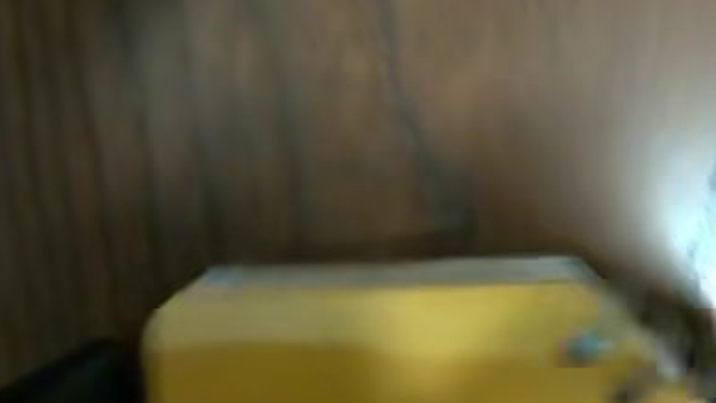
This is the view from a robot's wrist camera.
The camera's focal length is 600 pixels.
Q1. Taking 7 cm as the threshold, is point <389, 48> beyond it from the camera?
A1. yes

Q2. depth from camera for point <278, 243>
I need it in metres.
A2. 0.097 m

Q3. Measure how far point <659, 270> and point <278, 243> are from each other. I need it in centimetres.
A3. 6.0 cm

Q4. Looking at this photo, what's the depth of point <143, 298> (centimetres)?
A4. 10.2 cm

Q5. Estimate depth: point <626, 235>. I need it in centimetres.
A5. 9.1 cm

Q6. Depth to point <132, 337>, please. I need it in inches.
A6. 4.1 in

